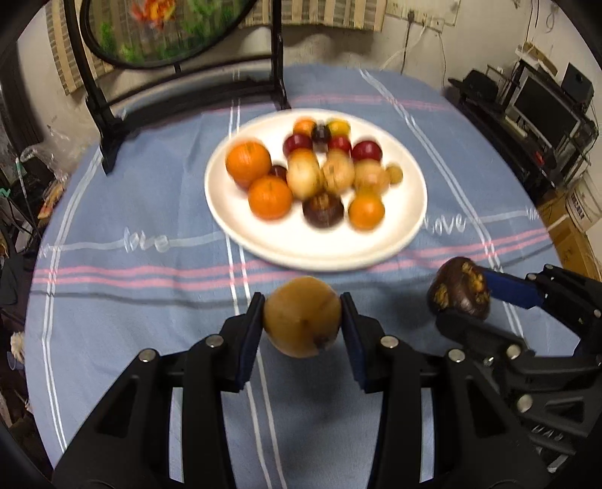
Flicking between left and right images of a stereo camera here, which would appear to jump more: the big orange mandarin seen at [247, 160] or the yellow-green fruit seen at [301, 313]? The yellow-green fruit
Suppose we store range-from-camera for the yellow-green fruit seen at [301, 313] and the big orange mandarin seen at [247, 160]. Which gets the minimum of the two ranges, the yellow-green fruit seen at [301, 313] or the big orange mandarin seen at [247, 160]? The yellow-green fruit
